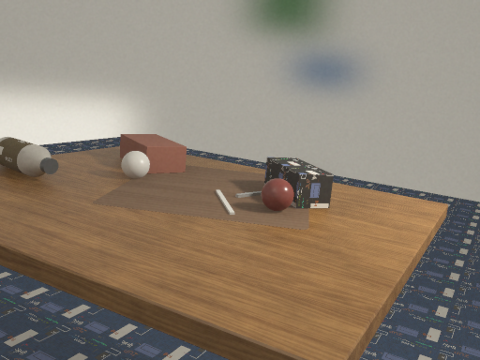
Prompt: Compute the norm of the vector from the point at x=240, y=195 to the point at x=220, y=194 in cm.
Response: 3.7 cm

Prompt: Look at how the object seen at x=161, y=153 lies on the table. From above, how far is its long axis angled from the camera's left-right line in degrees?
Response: 59 deg

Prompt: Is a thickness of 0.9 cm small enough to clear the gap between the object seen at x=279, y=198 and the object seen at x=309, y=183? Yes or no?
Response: yes

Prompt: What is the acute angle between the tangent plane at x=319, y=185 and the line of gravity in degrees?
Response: 0 deg

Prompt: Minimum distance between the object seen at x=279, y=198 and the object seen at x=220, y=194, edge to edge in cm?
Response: 5.5 cm

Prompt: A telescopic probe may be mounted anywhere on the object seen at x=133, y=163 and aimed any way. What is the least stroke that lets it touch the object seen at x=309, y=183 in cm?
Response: 23.9 cm

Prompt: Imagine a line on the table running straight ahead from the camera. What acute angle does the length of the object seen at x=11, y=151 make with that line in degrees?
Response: 52 deg

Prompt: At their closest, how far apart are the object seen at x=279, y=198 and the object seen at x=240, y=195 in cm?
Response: 6.7 cm

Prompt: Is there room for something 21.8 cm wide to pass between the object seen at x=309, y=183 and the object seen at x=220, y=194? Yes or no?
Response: no

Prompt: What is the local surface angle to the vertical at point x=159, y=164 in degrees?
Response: 0 deg

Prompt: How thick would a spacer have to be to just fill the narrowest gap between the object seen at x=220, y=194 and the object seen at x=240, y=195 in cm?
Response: 2.5 cm

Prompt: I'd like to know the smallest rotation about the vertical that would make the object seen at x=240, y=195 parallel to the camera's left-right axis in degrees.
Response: 39 deg

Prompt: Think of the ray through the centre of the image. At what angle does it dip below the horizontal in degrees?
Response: 13 deg

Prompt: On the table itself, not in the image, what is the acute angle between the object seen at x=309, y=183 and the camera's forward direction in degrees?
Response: 20 deg

